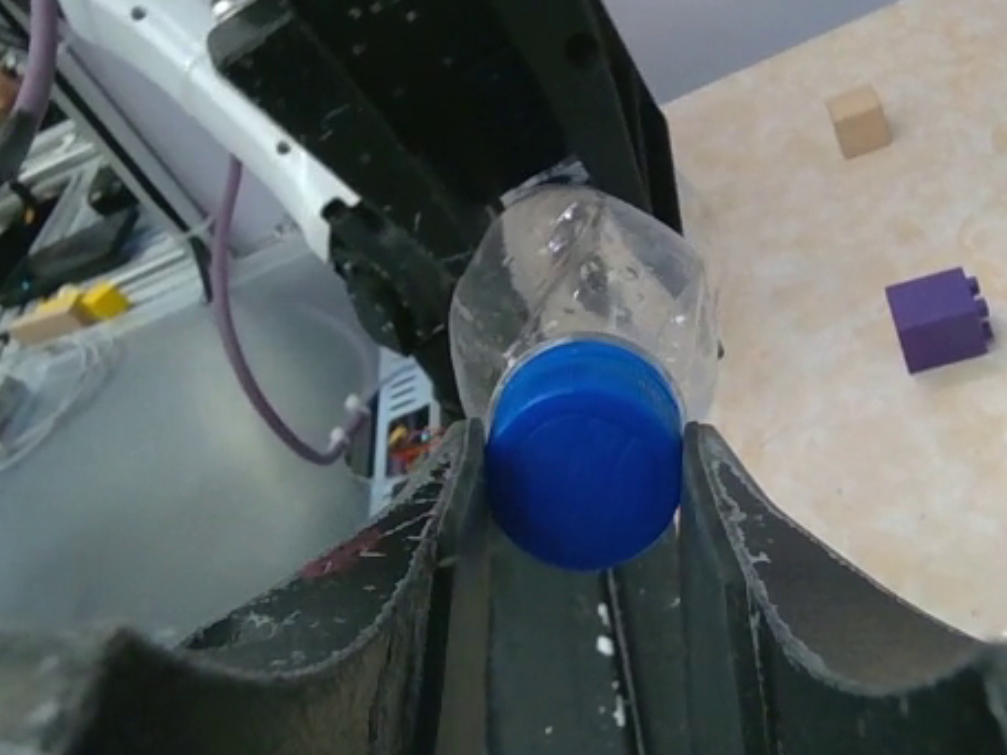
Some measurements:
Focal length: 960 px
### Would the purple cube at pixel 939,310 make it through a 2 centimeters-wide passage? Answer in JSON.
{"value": false}

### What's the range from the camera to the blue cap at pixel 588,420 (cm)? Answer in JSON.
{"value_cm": 13.1}

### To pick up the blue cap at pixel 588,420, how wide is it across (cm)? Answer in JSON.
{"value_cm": 2.7}

